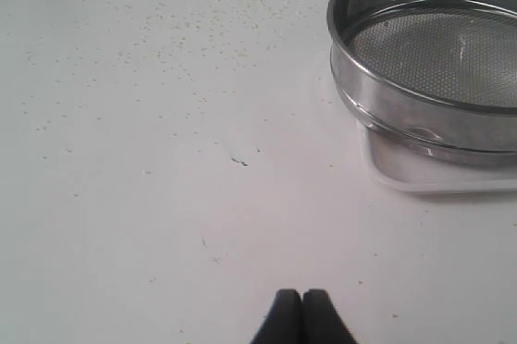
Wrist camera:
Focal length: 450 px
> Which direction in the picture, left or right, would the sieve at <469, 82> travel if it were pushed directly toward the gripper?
Left.
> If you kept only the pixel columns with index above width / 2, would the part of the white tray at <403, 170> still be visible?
Yes.
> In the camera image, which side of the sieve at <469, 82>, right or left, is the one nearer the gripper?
Left.
